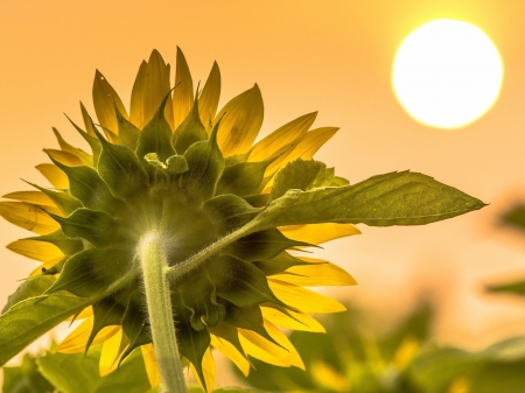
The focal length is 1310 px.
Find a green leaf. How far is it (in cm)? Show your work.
Location: (371, 202)
Opposite edges: (257, 218), (478, 199)
Size in the image = sqrt((478 - 257)^2 + (218 - 199)^2) = 222 px
True size: about 10.3 cm
Distance from the camera = focal length * true size / size in the image = 1310 * 10.3 / 222 = 60.8 cm
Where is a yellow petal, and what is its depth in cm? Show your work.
Location: (316, 274)
Opposite edges: (272, 275), (356, 281)
Size in the image = sqrt((356 - 272)^2 + (281 - 275)^2) = 84 px
True size: about 4.9 cm
Distance from the camera = focal length * true size / size in the image = 1310 * 4.9 / 84 = 76.4 cm
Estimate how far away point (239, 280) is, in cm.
69.9
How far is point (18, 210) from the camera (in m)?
0.755
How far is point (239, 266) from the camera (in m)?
0.700
